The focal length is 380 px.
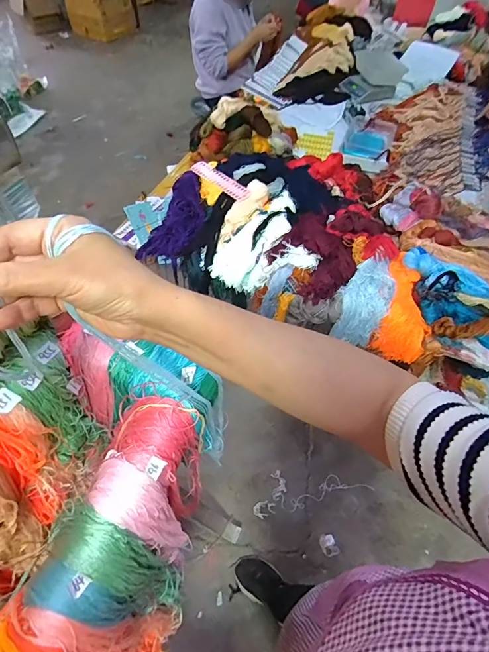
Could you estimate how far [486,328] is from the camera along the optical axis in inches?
38.93

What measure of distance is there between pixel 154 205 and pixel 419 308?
895mm

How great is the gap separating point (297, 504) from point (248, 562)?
236 mm

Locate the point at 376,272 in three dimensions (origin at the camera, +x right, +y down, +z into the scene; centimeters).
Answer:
(35.4, -14.4, 102.5)

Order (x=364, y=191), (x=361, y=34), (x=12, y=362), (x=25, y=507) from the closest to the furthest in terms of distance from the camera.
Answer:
(x=12, y=362) → (x=25, y=507) → (x=364, y=191) → (x=361, y=34)

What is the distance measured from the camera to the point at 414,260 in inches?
40.12

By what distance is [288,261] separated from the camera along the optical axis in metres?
1.05

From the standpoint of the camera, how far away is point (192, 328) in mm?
289

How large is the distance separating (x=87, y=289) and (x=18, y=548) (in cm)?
45.7

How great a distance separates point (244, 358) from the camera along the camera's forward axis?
304 millimetres

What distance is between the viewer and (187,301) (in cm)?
28.1

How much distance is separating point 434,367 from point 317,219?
0.79 metres

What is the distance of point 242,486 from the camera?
1.28 metres

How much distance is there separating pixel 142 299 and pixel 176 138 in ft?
8.21

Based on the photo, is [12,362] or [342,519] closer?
[12,362]

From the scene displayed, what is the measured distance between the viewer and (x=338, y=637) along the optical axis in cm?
25.4

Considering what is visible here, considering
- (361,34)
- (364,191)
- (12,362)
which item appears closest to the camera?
(12,362)

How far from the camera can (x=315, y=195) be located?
1.20m

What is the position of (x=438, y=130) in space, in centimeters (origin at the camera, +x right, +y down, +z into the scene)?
(73.3, -73.9, 144.1)

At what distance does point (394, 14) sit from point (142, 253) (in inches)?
76.38

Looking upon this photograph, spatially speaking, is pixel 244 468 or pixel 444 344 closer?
pixel 444 344

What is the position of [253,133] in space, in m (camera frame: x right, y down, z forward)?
(0.032, -0.694, 1.373)
